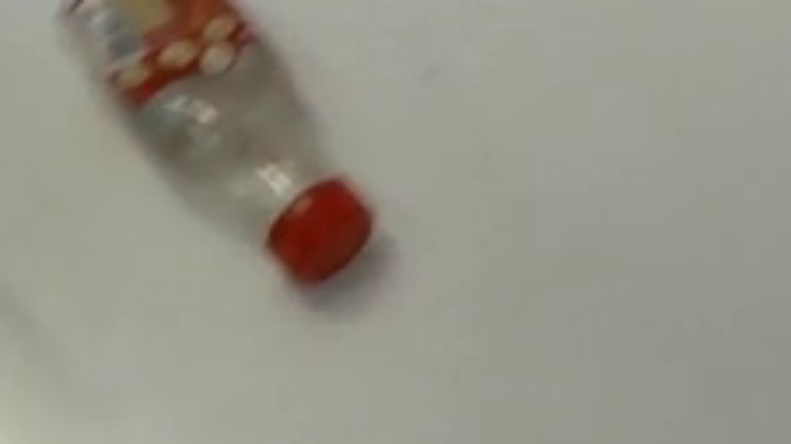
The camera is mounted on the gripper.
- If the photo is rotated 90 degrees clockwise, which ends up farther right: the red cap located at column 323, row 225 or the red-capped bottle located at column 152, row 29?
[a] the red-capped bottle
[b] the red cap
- a
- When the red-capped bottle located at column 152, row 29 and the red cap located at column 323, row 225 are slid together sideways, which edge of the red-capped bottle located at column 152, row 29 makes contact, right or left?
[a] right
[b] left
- a
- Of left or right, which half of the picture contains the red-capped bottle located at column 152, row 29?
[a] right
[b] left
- b
